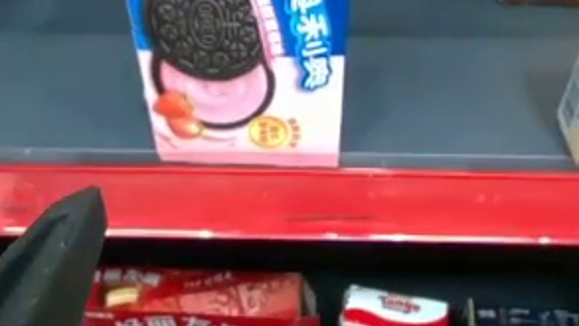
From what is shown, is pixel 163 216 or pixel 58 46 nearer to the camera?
pixel 163 216

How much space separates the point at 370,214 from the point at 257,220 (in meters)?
0.06

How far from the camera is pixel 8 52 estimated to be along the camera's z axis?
420mm

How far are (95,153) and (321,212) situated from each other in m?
0.12

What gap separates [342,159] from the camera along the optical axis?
323mm

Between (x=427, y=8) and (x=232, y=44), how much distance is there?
219mm

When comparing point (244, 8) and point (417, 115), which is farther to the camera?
point (417, 115)

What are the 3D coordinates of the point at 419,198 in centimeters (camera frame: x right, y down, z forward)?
(6.7, 1.9, 32.8)

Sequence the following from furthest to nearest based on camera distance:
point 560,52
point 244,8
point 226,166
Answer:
1. point 560,52
2. point 226,166
3. point 244,8

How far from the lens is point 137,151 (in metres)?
0.34

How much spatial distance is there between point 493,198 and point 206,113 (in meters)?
0.15

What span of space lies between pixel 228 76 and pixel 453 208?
0.442 feet

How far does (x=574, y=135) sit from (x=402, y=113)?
3.59 inches

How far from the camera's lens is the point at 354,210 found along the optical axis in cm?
33.0

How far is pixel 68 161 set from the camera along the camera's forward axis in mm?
337

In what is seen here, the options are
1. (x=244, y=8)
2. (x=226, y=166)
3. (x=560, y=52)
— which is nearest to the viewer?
(x=244, y=8)

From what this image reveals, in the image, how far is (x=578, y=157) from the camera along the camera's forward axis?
32.7cm

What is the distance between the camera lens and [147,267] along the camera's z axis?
2.136 ft

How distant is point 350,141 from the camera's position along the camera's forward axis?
34.4cm

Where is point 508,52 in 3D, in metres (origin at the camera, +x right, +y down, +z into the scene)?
(0.139, -0.069, 0.409)

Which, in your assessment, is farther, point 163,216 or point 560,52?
point 560,52

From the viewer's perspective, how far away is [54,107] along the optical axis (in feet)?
1.22

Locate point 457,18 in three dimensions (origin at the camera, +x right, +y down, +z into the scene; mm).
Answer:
(113, -96, 440)
